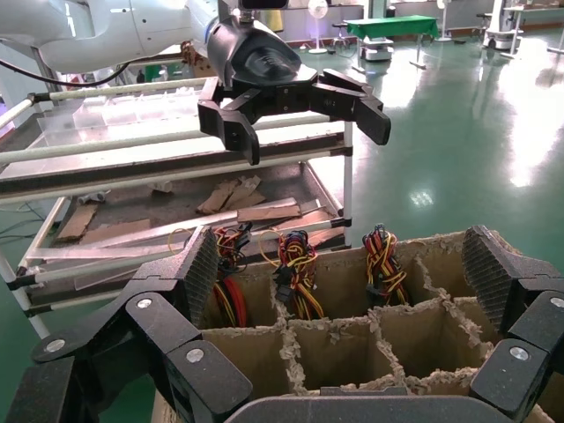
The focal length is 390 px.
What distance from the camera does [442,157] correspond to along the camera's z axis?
2926 millimetres

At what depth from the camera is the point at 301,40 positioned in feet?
25.095

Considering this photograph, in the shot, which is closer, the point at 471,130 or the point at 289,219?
the point at 289,219

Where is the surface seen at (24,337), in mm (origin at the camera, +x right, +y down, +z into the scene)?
(-1088, 537, 1703)

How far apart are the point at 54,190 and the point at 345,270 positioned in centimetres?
93.0

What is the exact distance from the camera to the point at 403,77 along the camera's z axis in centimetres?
500.7

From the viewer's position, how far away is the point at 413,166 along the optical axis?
9.243 feet

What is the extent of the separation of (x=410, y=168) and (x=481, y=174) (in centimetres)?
50.3

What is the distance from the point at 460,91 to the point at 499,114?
2.836 ft

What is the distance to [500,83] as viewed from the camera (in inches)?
181.42

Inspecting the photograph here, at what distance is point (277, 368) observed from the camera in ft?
1.385

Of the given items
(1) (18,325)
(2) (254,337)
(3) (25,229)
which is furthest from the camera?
(3) (25,229)

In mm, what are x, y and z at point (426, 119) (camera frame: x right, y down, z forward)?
(1423, -902, 3664)

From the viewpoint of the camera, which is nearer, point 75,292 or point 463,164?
point 75,292

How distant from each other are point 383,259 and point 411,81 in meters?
5.013

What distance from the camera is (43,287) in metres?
1.294

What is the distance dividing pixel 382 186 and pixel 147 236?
164.0 cm

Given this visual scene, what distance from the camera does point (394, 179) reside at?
8.706ft

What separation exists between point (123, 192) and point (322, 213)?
934 mm

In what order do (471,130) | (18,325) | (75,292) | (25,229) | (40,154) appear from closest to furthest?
(40,154), (75,292), (18,325), (25,229), (471,130)

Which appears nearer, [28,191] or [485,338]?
[485,338]

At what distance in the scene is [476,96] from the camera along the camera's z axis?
419.9 cm

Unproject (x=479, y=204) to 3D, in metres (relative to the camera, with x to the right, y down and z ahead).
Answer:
(1.245, -0.047, 2.318)
